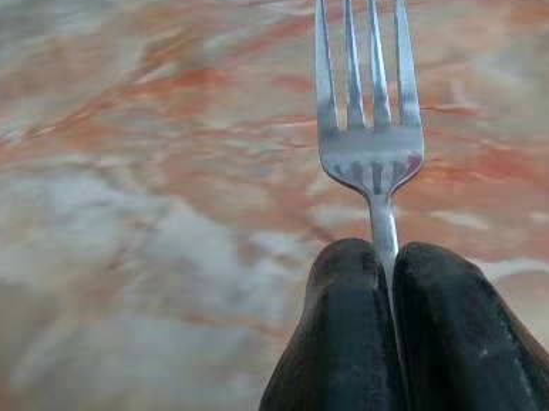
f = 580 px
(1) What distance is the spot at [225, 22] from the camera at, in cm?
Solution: 39.6 cm.
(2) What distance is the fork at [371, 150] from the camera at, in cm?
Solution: 12.9 cm.
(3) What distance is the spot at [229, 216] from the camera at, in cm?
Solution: 23.4 cm.
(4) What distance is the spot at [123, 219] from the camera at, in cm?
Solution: 23.9 cm.
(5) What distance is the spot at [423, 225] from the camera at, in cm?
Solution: 21.9 cm.
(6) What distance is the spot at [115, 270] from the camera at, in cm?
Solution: 21.6 cm.
